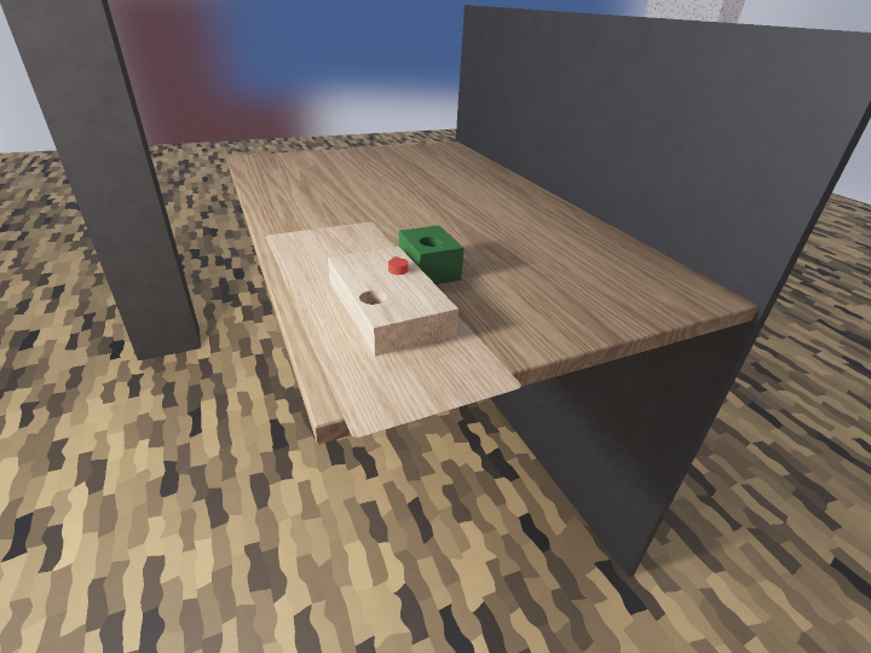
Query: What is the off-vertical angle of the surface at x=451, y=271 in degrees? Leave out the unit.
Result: 0
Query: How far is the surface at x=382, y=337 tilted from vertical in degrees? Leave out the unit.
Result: 0
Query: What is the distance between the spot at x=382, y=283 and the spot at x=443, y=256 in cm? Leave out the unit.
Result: 12.4
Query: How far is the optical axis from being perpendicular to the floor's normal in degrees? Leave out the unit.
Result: 34
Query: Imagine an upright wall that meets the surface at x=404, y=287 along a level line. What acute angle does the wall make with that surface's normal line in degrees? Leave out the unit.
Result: 0
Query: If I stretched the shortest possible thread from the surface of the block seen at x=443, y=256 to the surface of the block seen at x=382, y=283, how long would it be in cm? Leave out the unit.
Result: 0.8
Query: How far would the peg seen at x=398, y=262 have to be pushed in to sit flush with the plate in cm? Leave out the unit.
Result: 1.4
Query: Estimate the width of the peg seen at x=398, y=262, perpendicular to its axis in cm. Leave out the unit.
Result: 2.9
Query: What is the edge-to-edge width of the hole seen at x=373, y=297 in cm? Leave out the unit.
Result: 3.7
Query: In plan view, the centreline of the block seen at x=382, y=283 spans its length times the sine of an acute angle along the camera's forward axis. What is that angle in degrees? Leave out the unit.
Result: 64
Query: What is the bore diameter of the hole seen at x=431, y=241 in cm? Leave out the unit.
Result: 3.8
